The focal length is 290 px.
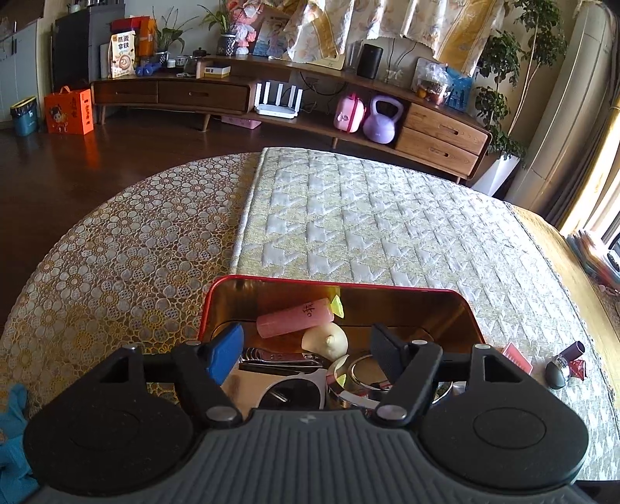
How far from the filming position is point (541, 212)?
1426 millimetres

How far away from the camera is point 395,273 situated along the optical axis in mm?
293

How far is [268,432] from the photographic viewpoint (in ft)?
0.177

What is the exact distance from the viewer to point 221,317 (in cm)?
18.6

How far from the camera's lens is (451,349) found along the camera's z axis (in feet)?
0.662

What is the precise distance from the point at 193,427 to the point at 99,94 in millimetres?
2159

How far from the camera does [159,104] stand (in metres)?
1.397

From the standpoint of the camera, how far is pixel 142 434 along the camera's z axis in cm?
4.6

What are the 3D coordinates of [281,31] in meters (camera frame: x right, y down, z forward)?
(-0.150, -1.321, 1.308)

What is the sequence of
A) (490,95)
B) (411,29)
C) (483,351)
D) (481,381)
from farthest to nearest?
(490,95) → (411,29) → (483,351) → (481,381)

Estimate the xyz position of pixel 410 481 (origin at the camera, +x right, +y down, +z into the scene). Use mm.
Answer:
(19, 41, 39)

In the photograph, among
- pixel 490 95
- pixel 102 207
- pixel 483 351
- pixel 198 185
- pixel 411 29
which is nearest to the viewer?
pixel 483 351

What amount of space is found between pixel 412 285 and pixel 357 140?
136.7 centimetres

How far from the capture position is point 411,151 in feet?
4.797

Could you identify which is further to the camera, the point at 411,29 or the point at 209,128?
the point at 209,128

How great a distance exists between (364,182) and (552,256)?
422 millimetres

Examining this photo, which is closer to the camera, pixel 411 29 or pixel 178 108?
pixel 411 29

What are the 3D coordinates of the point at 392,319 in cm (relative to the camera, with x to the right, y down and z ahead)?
(6.6, 4.7, 21.6)

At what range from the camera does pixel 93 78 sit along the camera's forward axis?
125.2 cm

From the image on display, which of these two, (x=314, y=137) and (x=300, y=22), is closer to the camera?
(x=300, y=22)

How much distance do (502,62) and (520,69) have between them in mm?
173

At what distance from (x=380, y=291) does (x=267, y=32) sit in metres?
1.810

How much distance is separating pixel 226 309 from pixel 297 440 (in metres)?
0.143
